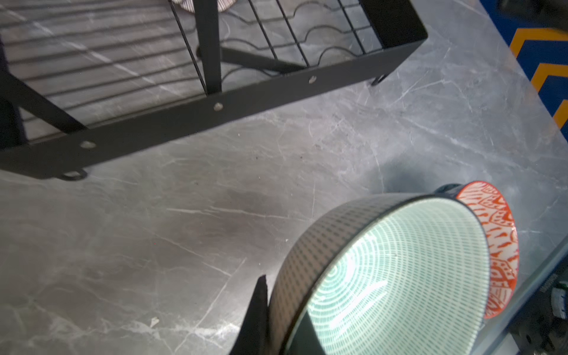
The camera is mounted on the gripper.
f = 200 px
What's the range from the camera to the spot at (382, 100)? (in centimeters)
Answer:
Around 29.1 centimeters
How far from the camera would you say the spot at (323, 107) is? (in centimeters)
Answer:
Around 26.4 centimeters
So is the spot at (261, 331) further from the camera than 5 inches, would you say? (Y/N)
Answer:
N
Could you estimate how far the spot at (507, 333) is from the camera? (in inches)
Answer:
Around 10.1 inches
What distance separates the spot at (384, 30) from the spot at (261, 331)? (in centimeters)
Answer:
Around 34.4 centimeters
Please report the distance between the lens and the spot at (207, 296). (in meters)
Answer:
Around 0.188 meters
